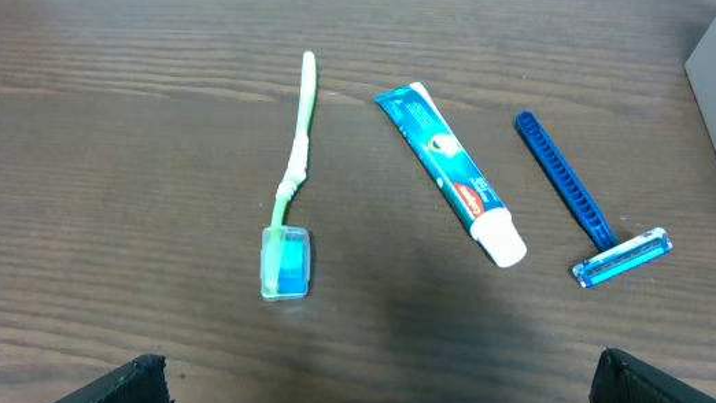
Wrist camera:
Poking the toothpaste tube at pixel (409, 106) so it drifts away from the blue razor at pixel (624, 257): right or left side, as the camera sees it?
right
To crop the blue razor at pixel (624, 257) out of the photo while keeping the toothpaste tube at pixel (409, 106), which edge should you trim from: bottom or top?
bottom
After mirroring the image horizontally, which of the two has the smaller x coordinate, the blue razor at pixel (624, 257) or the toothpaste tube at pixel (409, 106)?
the blue razor
